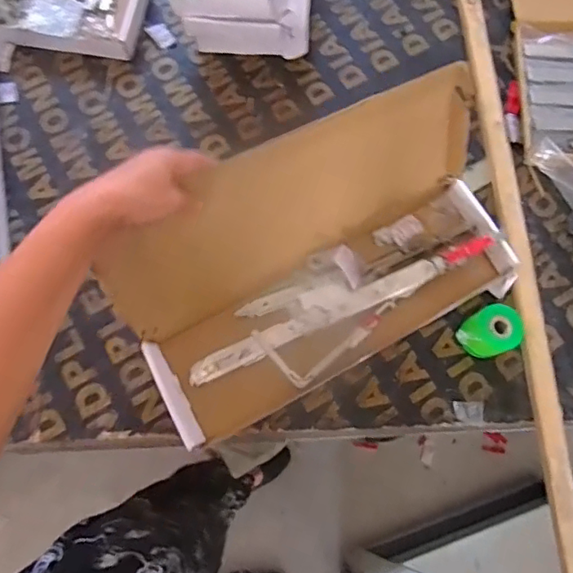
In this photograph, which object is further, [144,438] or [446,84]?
[144,438]

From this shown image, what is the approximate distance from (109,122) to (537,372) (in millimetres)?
609

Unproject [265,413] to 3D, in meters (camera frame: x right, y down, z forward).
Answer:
(-0.022, 0.139, 0.611)

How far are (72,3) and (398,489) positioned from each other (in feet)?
4.072

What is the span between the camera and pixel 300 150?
0.536 metres

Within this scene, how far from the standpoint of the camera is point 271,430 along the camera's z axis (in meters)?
0.611

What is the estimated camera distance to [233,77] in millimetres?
729

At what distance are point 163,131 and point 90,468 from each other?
121.1 cm

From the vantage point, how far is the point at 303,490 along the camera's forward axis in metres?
1.450

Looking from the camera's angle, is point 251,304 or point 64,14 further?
point 64,14

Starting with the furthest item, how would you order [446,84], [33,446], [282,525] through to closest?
1. [282,525]
2. [33,446]
3. [446,84]

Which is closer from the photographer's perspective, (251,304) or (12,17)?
(251,304)

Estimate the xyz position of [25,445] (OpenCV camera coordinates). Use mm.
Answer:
(-277, 168, 606)

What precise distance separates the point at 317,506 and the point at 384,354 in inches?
36.38

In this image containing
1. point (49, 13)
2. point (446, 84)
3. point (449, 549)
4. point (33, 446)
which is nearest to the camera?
point (446, 84)

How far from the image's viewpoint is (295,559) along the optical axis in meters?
1.406

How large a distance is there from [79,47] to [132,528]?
60.7 cm

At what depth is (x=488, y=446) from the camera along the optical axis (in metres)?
1.405

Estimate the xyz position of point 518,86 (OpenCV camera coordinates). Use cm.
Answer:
(31.0, -26.7, 70.5)

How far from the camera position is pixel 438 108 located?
1.873 feet

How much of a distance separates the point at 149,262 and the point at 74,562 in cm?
29.0

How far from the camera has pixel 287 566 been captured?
1407 mm

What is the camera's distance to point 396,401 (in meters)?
0.614
